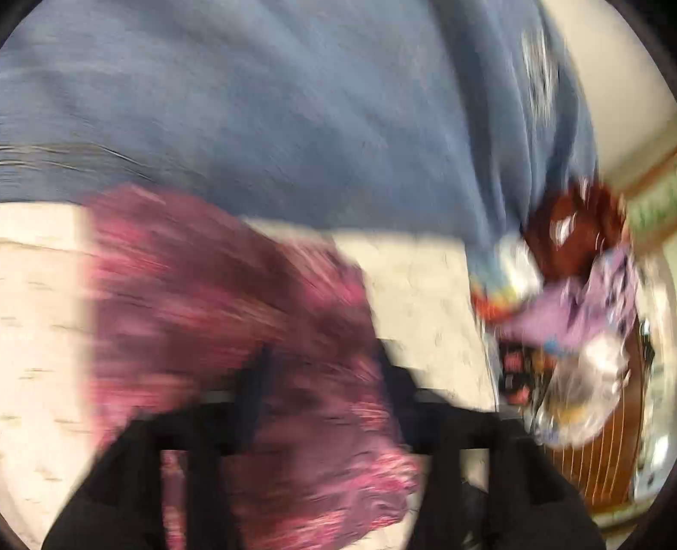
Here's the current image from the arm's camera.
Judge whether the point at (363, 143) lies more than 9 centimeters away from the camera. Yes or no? Yes
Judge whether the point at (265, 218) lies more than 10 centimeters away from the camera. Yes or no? Yes
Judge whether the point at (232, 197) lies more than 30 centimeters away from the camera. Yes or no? No
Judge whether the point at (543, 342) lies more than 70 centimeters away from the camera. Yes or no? No
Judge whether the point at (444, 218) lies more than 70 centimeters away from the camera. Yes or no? No
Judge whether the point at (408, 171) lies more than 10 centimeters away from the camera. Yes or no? Yes
